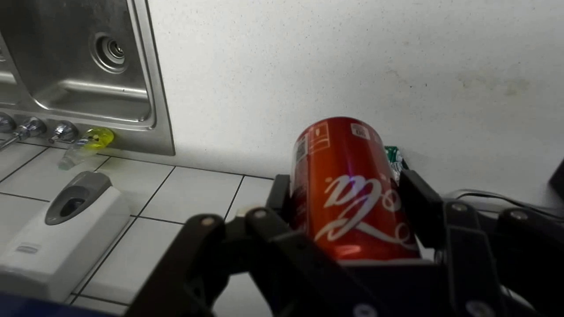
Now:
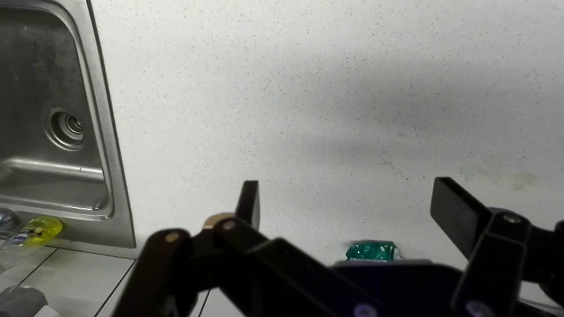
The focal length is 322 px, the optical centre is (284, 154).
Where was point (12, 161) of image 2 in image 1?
[65, 82]
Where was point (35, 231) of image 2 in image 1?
[93, 137]
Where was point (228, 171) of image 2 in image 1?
[252, 83]
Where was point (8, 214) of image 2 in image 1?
[69, 125]
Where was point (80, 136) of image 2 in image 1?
[121, 60]
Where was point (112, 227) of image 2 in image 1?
[154, 137]
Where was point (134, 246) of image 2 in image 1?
[173, 154]
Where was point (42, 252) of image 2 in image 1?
[98, 159]
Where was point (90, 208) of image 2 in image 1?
[136, 120]
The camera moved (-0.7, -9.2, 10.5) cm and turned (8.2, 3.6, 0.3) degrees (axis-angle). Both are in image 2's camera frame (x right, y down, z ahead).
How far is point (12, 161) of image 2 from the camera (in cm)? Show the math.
In image 1: (65, 82)
Lens distortion: small
With the camera's turn undone = (65, 82) rotated by (-8.2, -3.6, -0.3) degrees = (39, 128)
Parallax in y = 128 − 161 = -33 px
Pixels from centre = 128 − 154 = -26 px
Depth = (focal length × move down − pixels from centre × move ahead) ÷ parallax = (322 × (-9.2) − (-26) × 10.5) ÷ (-33) = (-2962.4 − (-273)) ÷ (-33) = -2689.4 ÷ (-33) = 81.5 cm
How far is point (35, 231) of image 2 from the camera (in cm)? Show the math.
In image 1: (93, 137)
Lens distortion: small
With the camera's turn undone = (93, 137) rotated by (-8.2, -3.6, -0.3) degrees = (64, 185)
Parallax in y = 185 − 231 = -46 px
Pixels from centre = 185 − 154 = 31 px
Depth = (focal length × move down − pixels from centre × move ahead) ÷ parallax = (322 × (-9.2) − 31 × 10.5) ÷ (-46) = (-2962.4 − 325.5) ÷ (-46) = -3287.9 ÷ (-46) = 71.5 cm
